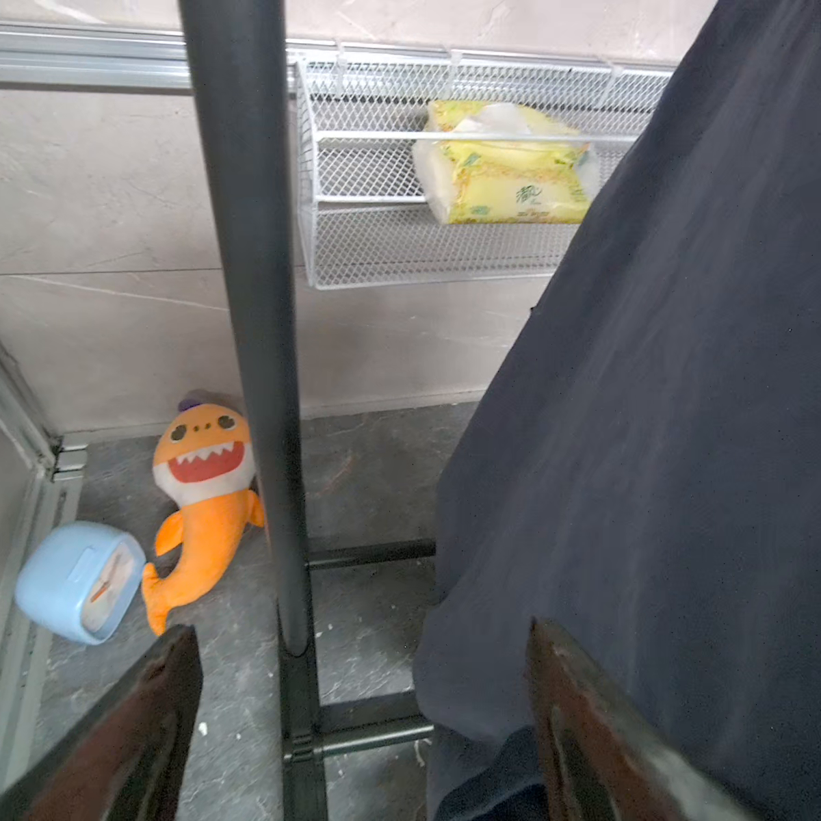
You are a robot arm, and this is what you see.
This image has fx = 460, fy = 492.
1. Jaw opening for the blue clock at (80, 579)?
10.7 cm
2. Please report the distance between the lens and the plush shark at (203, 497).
50.3 cm
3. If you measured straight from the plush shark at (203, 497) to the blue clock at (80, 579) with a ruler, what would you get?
13.0 cm
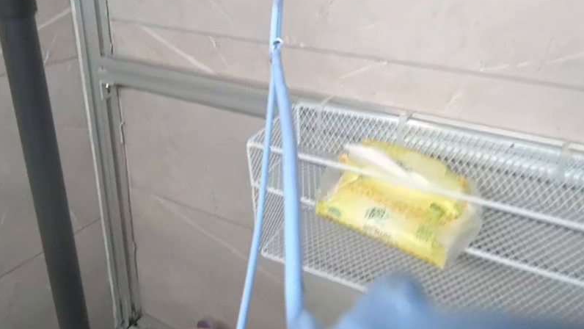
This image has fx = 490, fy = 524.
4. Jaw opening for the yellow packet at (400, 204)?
8.9 cm
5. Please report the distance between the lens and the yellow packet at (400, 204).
42.4 cm
